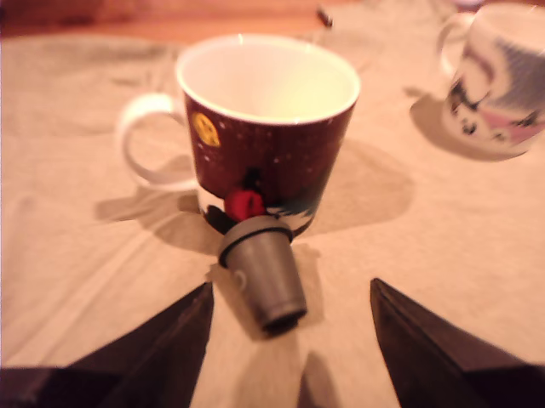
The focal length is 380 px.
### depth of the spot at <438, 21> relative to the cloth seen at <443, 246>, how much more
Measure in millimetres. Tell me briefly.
By about 259 millimeters.

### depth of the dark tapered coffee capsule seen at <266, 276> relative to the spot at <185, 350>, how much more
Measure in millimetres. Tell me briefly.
By about 56 millimeters.

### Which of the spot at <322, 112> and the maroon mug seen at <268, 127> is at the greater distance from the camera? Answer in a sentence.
The spot at <322, 112>, it's more distant.

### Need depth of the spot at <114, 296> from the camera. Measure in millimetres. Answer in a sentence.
It's about 167 millimeters away.

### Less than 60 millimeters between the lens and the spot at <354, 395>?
No.

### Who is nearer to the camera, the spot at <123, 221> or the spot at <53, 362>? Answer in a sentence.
The nearer one is the spot at <53, 362>.

